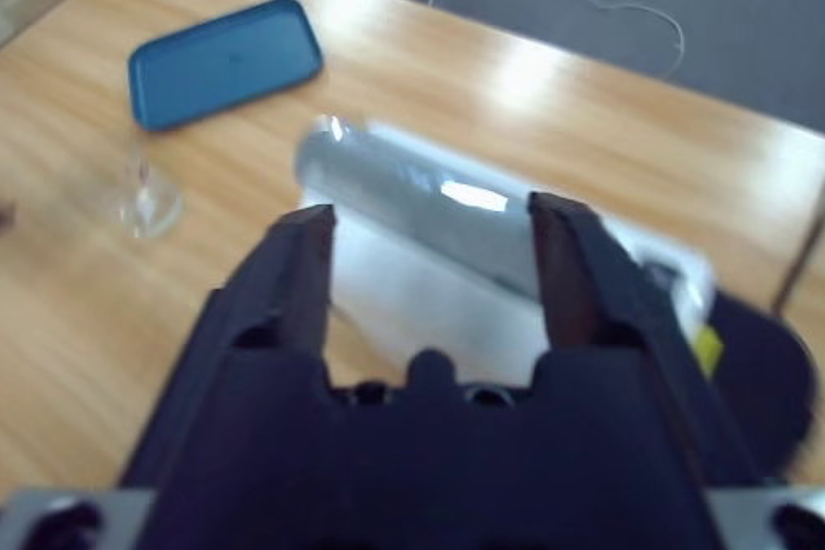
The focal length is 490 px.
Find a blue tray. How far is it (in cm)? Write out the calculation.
Location: (239, 57)
Edge pixels: (132, 94), (312, 32)
Apparent size = √((312 − 132)² + (94 − 32)²) = 190 px
Actual size ≈ 23.8 cm
Depth = focal length × actual size ÷ apparent size = 490 × 23.8 ÷ 190 = 61.4 cm
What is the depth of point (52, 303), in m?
0.49
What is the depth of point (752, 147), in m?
0.49
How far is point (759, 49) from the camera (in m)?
1.59
